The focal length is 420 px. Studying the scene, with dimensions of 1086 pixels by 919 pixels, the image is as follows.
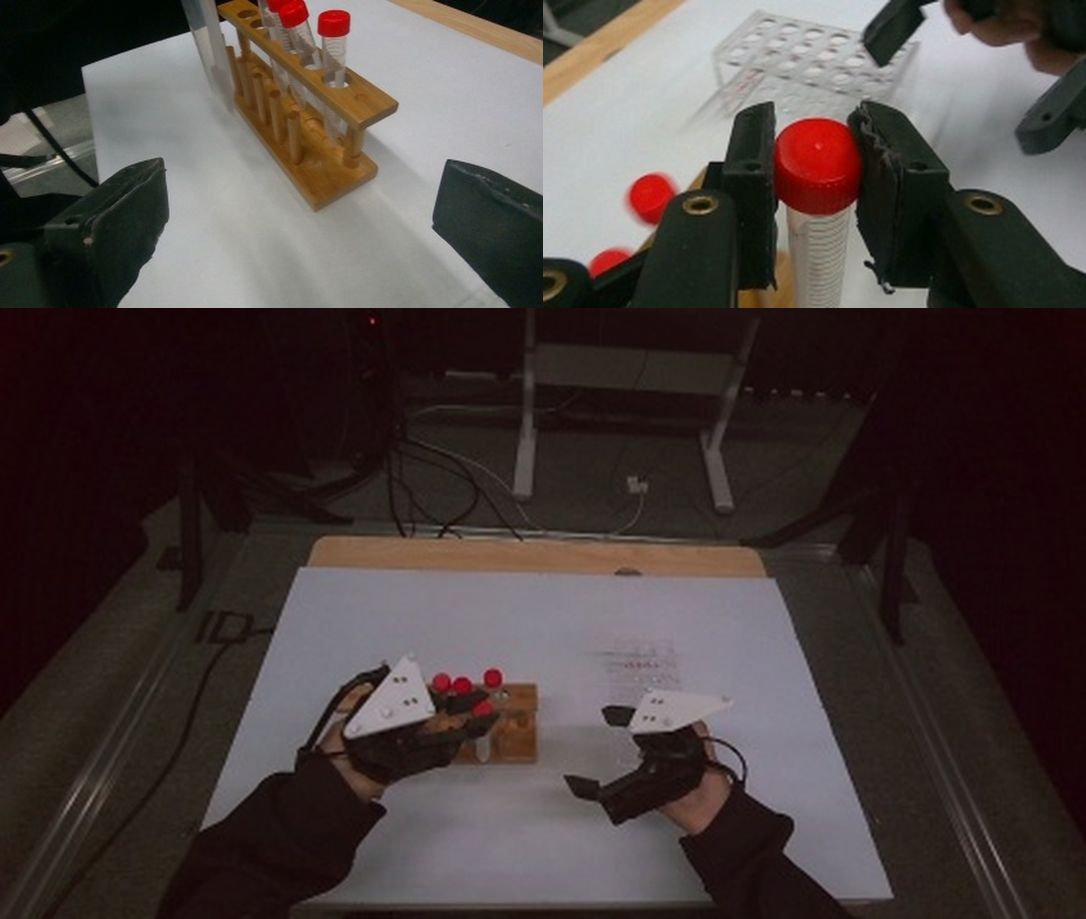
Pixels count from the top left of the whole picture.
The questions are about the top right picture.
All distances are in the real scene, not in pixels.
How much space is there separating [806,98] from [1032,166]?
18.8 cm

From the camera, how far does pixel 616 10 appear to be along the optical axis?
1.758 meters

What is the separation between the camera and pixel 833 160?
0.097 metres

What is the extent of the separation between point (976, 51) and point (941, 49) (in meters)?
0.035

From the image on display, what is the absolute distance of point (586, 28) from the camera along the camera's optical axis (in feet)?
5.490

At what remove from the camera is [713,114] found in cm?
40.2

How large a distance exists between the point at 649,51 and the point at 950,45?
342 mm

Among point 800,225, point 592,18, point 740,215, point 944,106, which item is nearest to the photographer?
point 740,215

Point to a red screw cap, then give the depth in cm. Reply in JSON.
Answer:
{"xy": [818, 165], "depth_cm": 9.6}

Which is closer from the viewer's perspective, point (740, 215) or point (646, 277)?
point (646, 277)

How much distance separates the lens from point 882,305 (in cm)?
27.7

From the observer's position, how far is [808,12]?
521mm

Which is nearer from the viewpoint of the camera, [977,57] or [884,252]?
[884,252]

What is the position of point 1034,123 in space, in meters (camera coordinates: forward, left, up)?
(0.169, -0.084, 0.012)

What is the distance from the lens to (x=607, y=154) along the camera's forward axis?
1.214 ft

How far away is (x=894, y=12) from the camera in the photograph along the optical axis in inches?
9.06

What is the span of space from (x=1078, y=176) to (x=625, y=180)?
0.362m

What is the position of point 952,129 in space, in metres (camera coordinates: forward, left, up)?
(0.379, -0.119, 0.022)
